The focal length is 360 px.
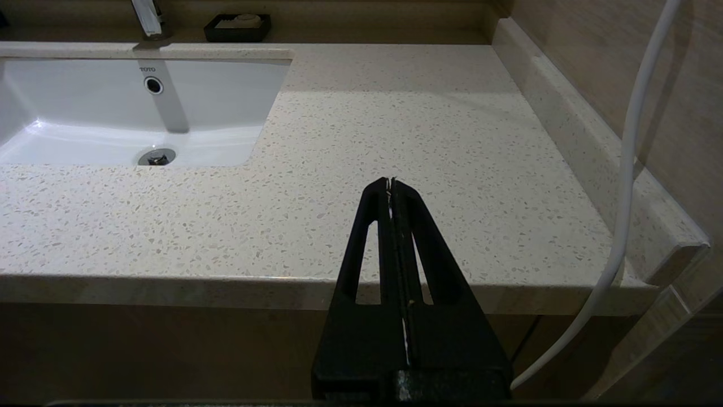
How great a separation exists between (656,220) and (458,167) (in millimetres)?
130

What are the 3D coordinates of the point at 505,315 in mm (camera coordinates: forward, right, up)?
(242, 95, -74)

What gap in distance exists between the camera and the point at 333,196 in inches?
10.57

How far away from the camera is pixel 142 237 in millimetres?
242

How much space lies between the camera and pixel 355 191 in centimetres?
27.2

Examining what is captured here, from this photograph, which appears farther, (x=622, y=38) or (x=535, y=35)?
(x=535, y=35)

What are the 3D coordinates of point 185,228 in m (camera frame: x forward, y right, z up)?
(0.248, -0.122, -0.016)

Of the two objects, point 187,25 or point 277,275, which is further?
point 187,25

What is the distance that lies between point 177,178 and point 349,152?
140 millimetres

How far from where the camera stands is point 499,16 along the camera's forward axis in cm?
46.1

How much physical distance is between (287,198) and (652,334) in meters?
0.25

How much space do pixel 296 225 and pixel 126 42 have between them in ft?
1.60

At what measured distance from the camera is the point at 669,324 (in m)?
0.20

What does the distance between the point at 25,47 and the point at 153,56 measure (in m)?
0.20

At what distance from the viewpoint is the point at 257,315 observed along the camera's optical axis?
0.828 ft

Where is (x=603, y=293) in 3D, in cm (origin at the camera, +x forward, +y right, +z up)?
(20.5, 13.7, -5.0)

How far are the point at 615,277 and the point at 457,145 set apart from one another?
151mm

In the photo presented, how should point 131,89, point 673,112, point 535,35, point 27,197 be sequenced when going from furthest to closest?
point 131,89
point 535,35
point 27,197
point 673,112

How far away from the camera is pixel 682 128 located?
20.4cm

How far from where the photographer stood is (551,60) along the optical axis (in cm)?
34.6

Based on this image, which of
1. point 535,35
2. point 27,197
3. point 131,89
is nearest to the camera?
point 27,197

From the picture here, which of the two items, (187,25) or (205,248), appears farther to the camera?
(187,25)

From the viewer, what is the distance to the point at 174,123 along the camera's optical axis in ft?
1.79
